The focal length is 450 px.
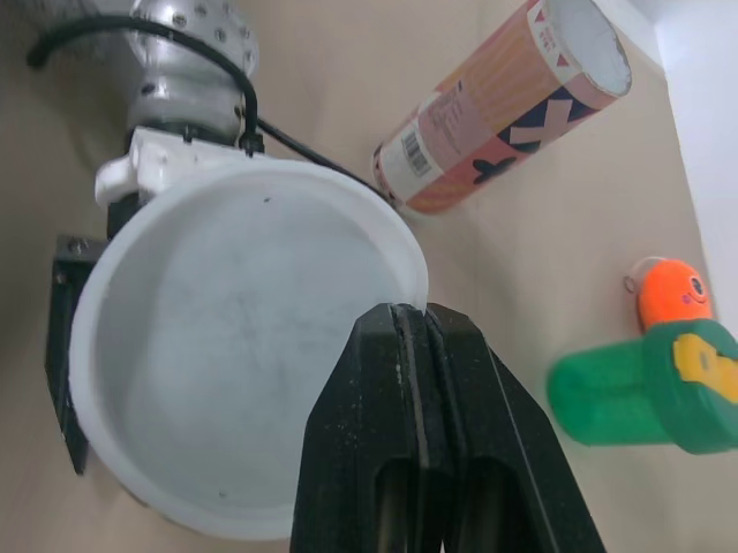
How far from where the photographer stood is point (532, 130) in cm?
22.0

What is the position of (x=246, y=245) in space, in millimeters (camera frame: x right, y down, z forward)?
(-29, -7, 102)

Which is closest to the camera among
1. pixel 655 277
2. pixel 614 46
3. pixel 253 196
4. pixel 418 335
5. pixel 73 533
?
pixel 418 335

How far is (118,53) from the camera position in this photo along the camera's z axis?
18.5 cm

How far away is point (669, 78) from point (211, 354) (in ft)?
2.622

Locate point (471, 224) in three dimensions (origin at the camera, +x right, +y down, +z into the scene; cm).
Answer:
(7.4, -4.0, 33.4)

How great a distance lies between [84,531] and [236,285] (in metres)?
0.135

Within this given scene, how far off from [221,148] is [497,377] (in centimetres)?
14.8

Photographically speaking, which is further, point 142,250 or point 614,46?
point 614,46

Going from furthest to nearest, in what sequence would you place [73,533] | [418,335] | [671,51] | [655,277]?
[671,51] → [655,277] → [73,533] → [418,335]

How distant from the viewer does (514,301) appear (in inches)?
13.14

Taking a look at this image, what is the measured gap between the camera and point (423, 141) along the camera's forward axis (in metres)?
0.265

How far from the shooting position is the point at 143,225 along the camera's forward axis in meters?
0.084

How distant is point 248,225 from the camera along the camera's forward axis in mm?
100

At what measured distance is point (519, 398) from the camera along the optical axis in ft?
0.211

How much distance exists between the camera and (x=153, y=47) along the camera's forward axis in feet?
0.577

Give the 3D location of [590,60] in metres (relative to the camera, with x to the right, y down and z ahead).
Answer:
(0.100, -0.099, 0.202)

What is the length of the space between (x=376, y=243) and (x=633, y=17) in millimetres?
792

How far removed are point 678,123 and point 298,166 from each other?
71.9cm

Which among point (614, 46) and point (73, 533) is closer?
point (73, 533)

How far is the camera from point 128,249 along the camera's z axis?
0.269 feet

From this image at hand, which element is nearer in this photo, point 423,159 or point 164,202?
point 164,202

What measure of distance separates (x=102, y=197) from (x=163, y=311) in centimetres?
10.4
